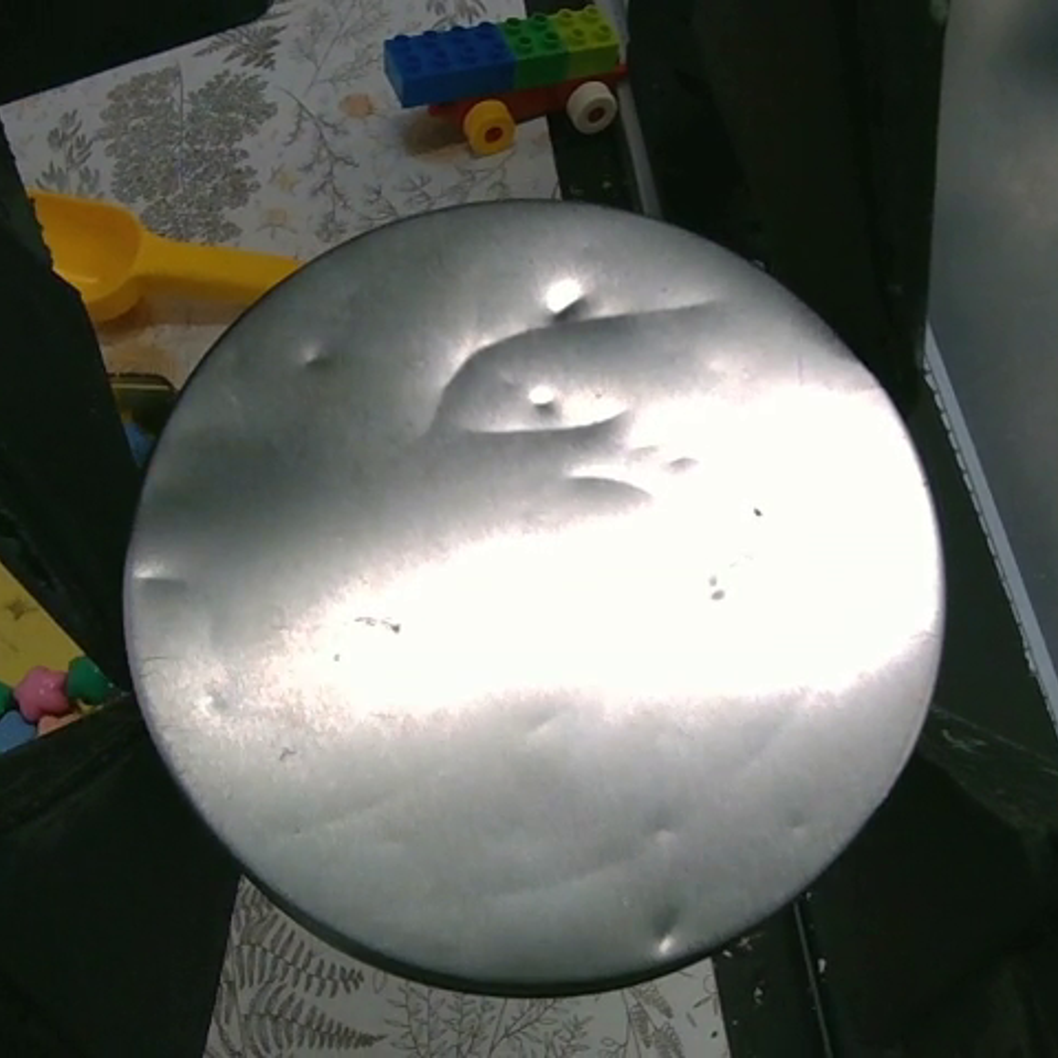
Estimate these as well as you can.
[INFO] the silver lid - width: 0.081 m
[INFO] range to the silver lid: 0.094 m
